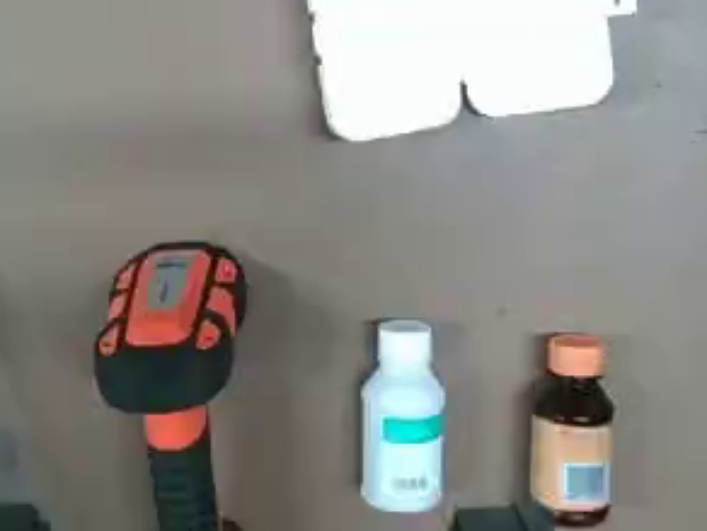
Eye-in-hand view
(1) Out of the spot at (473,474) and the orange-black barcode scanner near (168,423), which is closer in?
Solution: orange-black barcode scanner near (168,423)
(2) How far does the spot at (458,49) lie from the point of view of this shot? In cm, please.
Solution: 49.2
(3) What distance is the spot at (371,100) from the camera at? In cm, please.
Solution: 48.7
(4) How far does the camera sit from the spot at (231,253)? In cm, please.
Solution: 53.2
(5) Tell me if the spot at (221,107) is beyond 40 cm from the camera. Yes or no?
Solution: Yes
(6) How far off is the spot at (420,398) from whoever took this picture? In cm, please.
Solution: 50.8
